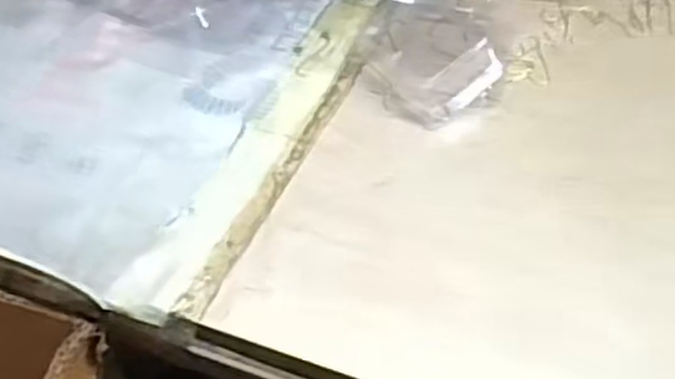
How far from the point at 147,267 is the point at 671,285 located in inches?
10.37

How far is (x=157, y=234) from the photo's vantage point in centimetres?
43.7

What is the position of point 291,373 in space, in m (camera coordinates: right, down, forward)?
(-0.021, 0.085, 0.392)

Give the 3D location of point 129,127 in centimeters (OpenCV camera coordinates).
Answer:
(-11.9, -3.6, 48.6)

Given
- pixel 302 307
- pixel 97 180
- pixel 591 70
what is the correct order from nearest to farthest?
pixel 302 307
pixel 97 180
pixel 591 70

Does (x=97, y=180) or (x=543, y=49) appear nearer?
(x=97, y=180)

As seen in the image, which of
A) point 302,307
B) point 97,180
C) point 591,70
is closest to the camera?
point 302,307

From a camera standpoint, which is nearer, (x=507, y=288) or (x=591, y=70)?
(x=507, y=288)

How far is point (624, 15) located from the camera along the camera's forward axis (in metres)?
0.547

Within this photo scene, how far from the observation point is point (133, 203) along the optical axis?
1.476 feet

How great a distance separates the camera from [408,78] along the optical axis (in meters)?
0.506

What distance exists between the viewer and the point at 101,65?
1.712 ft

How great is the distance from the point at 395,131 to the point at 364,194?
0.168 ft

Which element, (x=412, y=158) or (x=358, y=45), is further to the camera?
(x=358, y=45)

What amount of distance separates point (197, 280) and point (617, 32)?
321 millimetres

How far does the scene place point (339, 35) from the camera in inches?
21.36

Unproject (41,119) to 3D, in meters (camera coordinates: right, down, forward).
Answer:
(-0.171, -0.041, 0.490)

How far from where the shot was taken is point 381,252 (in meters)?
0.430

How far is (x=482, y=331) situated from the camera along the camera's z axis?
0.410 metres

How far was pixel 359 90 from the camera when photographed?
0.508 metres

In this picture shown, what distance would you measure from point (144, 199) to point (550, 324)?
0.728ft

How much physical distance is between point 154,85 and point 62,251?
0.415 feet

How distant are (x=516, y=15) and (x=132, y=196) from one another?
0.910ft
